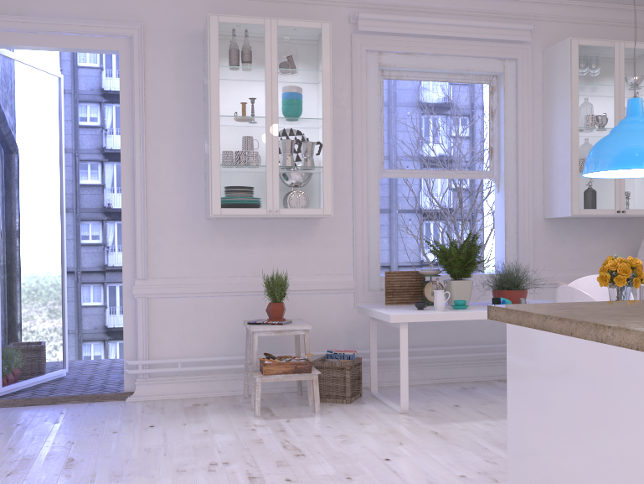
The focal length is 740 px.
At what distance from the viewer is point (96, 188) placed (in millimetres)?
8279

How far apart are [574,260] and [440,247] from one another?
1.52 meters

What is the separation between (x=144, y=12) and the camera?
16.9 feet

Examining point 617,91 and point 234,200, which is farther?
point 617,91

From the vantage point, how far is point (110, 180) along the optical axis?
831cm

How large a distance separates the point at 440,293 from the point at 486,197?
280cm

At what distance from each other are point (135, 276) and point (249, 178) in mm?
1078

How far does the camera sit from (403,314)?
4.47 metres

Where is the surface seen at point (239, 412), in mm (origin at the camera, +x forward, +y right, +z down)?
(4656, -515, 1068)

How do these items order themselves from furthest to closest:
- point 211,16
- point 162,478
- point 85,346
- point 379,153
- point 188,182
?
point 85,346 → point 379,153 → point 188,182 → point 211,16 → point 162,478

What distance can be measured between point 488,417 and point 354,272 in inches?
60.1

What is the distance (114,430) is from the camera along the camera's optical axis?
423 centimetres

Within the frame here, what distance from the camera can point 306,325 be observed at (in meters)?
4.78

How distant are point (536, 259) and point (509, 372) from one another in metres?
3.77

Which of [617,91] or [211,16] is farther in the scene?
[617,91]

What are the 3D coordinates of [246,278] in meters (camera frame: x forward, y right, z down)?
(5.28, -0.53, 0.26)

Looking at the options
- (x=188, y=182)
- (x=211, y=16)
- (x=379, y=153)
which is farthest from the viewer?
(x=379, y=153)

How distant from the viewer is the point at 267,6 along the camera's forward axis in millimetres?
5335

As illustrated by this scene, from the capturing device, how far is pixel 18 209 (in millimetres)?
5413

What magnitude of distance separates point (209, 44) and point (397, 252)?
4.72m

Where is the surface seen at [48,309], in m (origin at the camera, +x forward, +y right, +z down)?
(5.77, -2.10, 0.52)

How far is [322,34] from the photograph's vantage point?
16.5ft

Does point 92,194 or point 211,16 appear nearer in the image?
point 211,16
